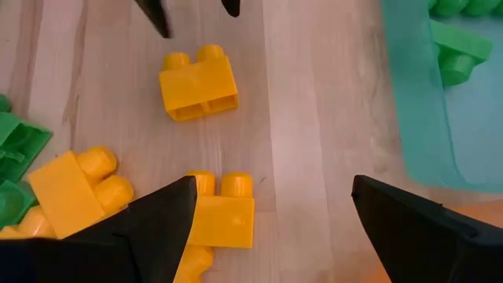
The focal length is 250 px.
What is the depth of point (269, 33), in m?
0.27
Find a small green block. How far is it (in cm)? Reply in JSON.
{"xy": [18, 200], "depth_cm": 20.6}
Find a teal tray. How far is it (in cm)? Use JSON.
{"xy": [438, 134], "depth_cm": 18.6}
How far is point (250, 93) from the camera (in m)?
0.25
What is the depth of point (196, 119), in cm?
24.5
